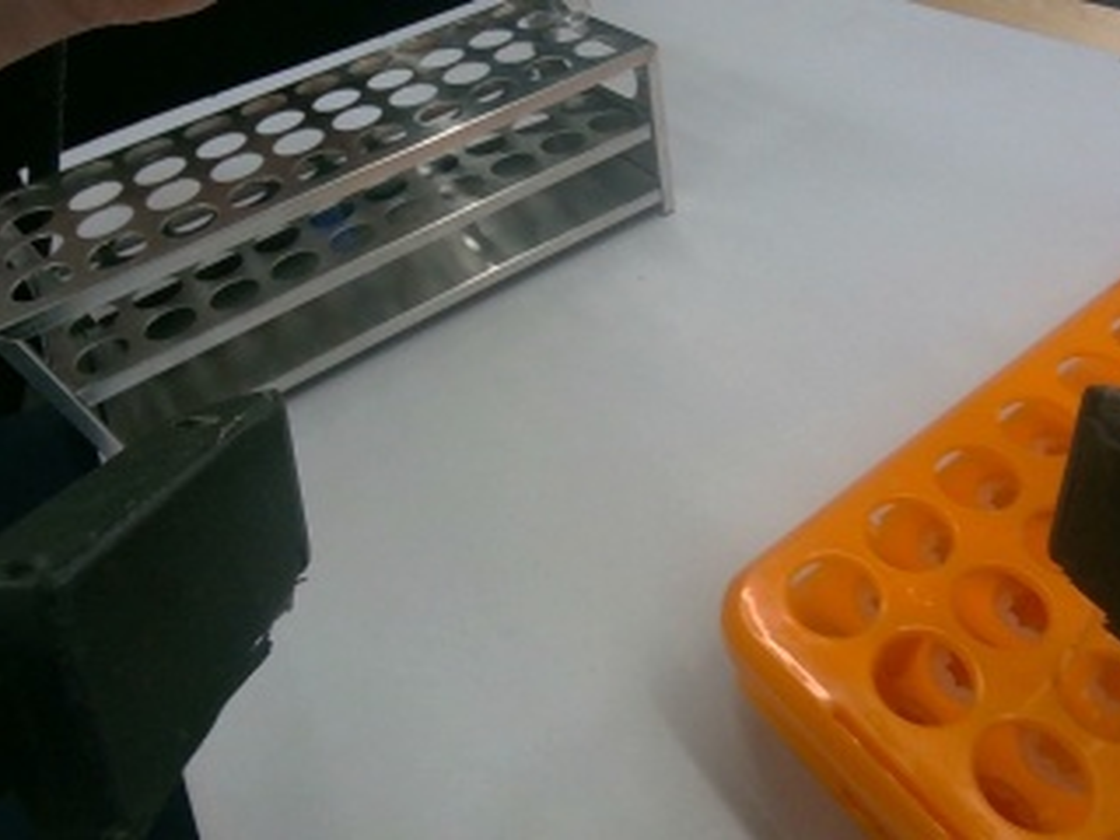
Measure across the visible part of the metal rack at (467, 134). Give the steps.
Real span ≈ 11.3 cm
Opposite edges: (281, 87), (378, 342)
Apparent span = √((378 − 281)² + (342 − 87)²) = 273 px
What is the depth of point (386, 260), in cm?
27.9
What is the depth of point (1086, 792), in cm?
12.5
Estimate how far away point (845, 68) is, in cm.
41.5
